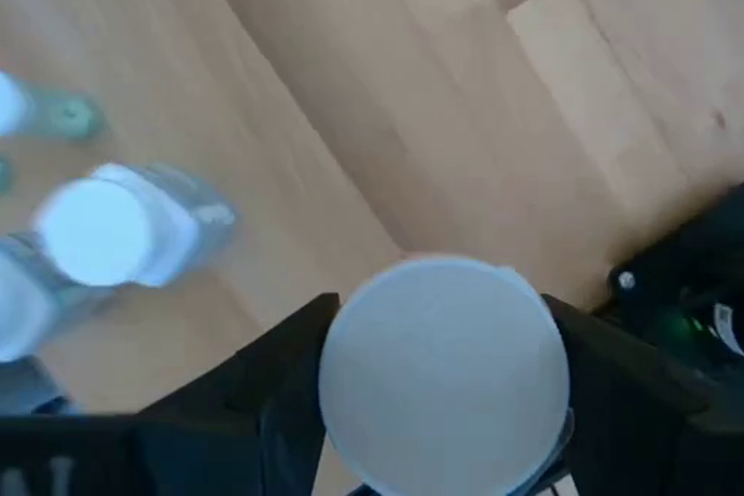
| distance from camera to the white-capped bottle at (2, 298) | 181 millimetres. |
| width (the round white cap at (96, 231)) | 39 millimetres. |
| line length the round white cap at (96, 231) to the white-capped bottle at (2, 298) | 51 millimetres. |
